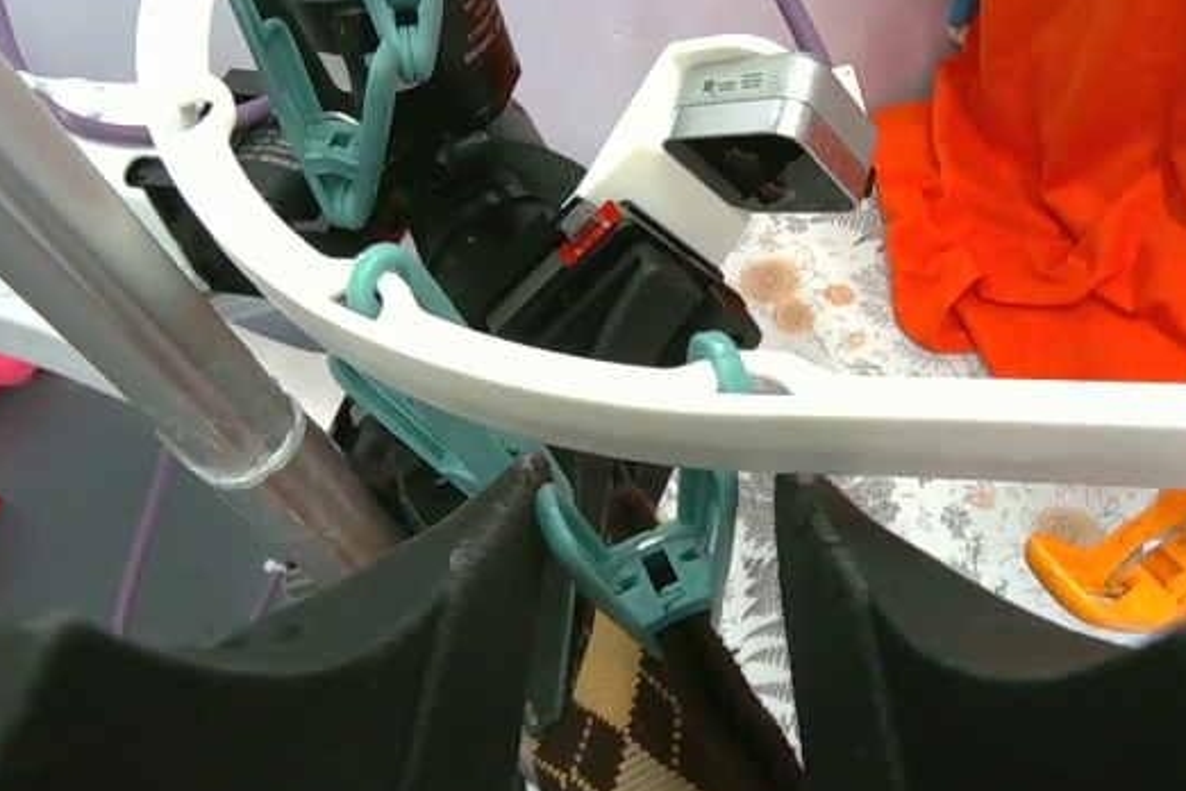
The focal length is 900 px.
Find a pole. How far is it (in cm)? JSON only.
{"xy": [28, 205], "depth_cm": 11.9}
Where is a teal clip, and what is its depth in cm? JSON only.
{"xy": [655, 580], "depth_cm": 14.1}
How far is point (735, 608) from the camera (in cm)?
52.7
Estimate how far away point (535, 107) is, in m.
0.73
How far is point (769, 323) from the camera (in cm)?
66.0
